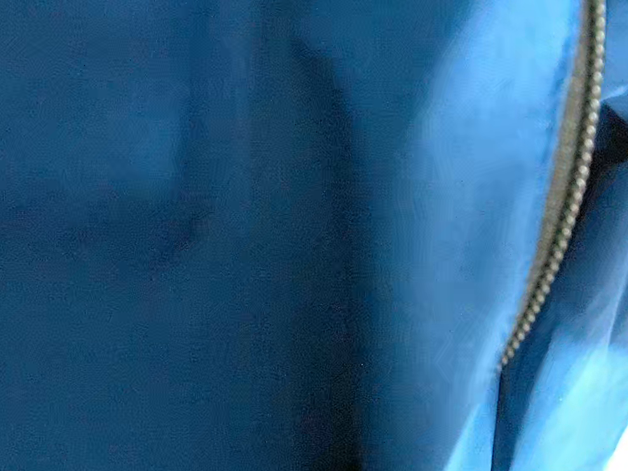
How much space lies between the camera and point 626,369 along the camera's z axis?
11.30 inches

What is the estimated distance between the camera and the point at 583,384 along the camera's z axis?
28.0 centimetres

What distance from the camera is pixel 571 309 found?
0.842 ft

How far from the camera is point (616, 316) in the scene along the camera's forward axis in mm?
254

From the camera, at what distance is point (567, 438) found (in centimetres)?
30.6
